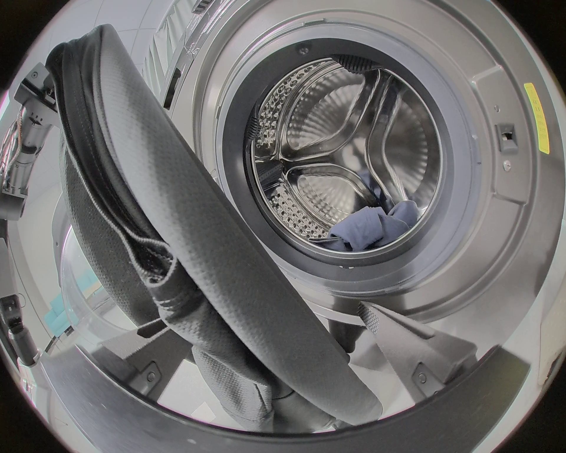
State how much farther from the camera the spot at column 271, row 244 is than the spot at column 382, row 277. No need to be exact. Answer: 5 in.
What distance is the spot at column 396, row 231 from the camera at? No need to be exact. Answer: 9 in.
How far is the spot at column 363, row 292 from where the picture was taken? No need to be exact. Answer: 7 in.
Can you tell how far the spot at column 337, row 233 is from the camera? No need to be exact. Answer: 12 in.
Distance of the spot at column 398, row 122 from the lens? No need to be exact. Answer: 10 in.
